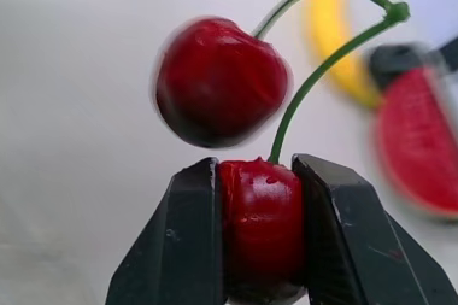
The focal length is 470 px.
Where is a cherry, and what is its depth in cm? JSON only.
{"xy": [223, 78], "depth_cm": 8.8}
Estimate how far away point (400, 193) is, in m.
0.410
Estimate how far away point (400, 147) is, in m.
0.412
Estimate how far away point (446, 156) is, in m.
0.394
